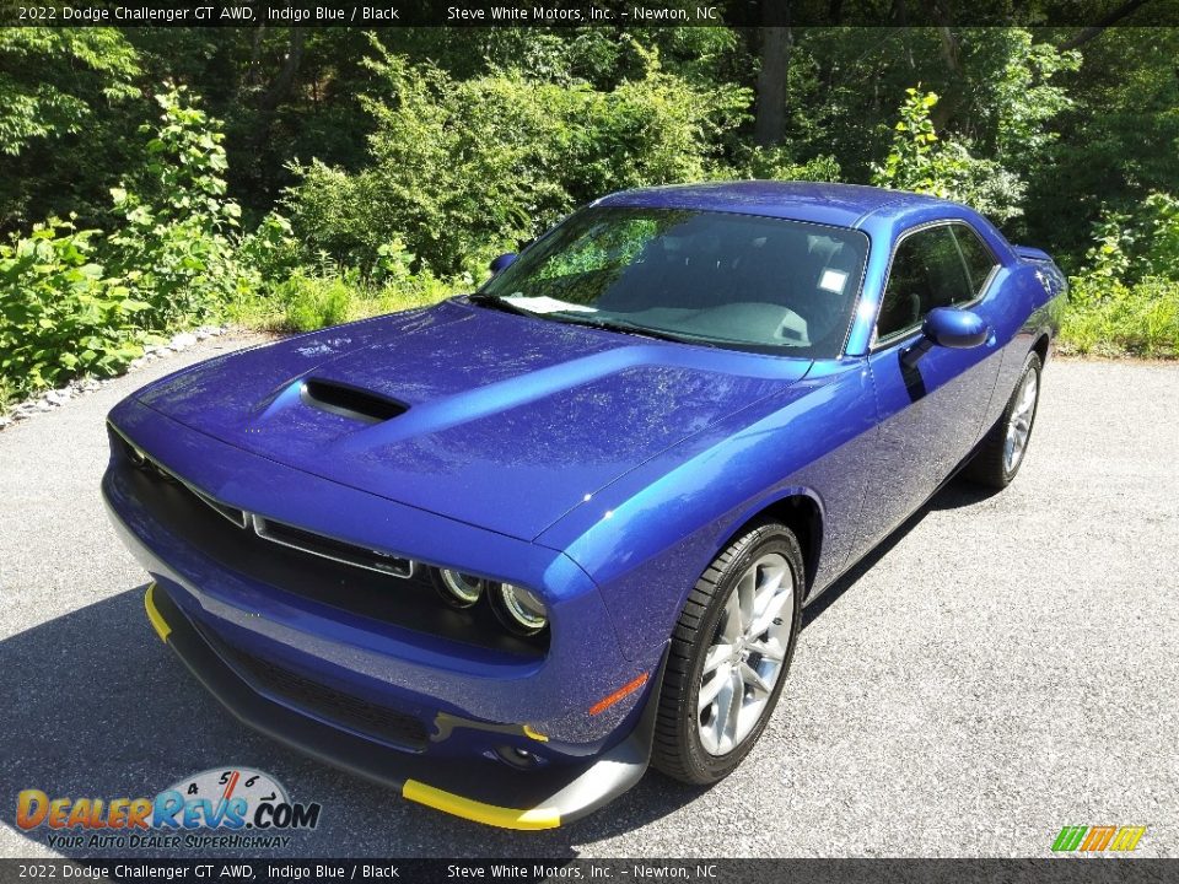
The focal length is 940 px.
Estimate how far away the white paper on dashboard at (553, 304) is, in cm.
352.5
